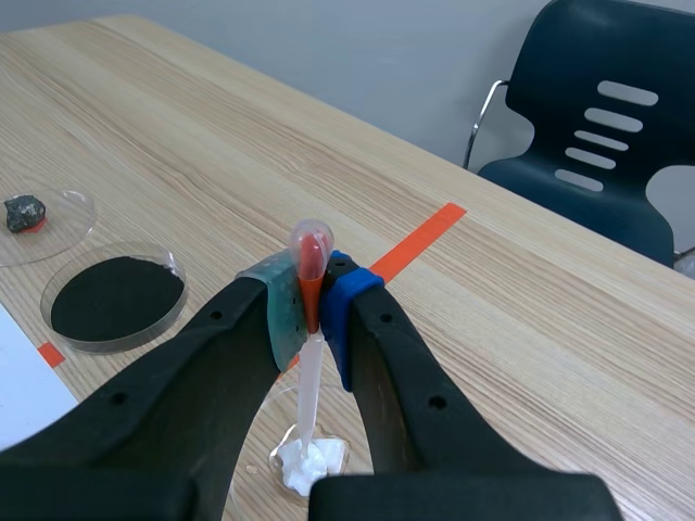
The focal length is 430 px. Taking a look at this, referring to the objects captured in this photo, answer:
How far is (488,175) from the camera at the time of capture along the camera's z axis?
100.3cm

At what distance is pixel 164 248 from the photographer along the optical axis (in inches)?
13.10

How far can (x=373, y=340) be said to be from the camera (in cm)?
8.3

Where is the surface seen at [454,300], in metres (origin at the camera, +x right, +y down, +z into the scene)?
(0.076, 0.032, 0.323)

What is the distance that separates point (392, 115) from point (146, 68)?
25.98 inches

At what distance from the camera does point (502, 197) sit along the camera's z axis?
427mm

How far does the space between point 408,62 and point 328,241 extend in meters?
0.994

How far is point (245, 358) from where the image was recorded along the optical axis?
0.092 m

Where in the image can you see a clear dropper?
(308, 359)

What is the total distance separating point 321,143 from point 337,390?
29.1cm

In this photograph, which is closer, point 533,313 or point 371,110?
point 533,313

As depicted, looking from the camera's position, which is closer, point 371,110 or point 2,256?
point 2,256

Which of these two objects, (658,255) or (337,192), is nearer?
(337,192)

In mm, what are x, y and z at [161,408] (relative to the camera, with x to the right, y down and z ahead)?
(-29, 23, 64)

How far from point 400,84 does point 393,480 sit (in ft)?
3.558

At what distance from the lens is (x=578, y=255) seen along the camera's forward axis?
1.227ft

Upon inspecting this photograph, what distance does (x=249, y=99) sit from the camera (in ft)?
1.716

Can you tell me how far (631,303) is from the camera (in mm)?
339
